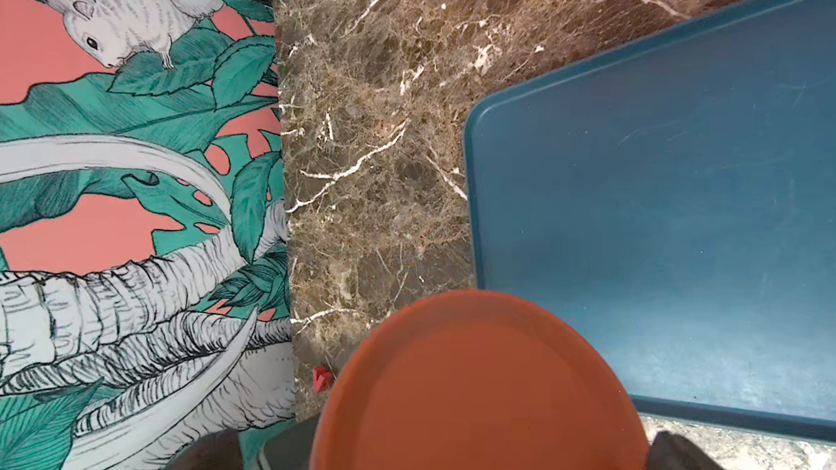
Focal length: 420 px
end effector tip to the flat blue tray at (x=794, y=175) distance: 30.0 cm
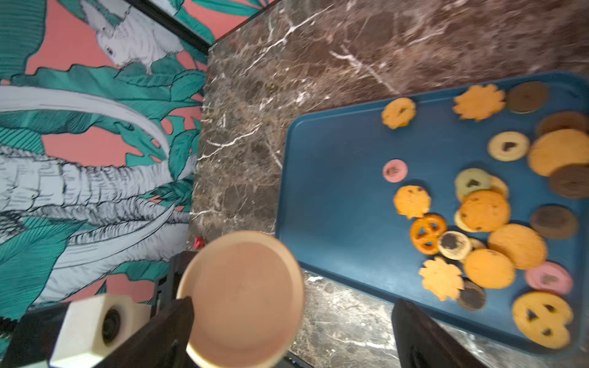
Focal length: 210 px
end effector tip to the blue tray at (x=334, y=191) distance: 27.4 cm
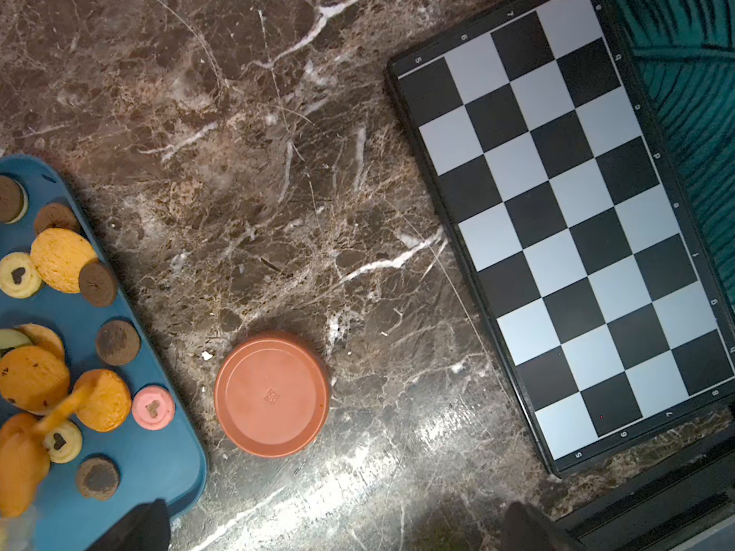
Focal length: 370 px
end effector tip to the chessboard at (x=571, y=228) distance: 23.3 cm
